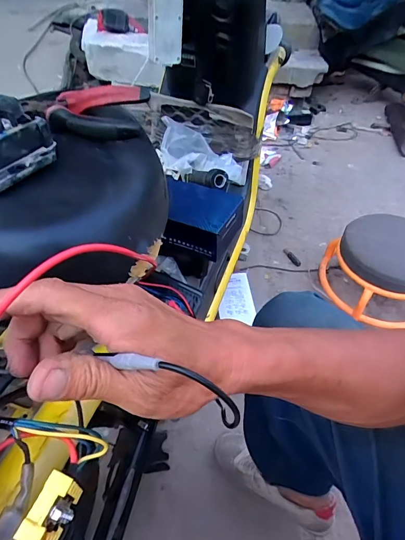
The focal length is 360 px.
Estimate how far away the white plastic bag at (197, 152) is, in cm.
85.4
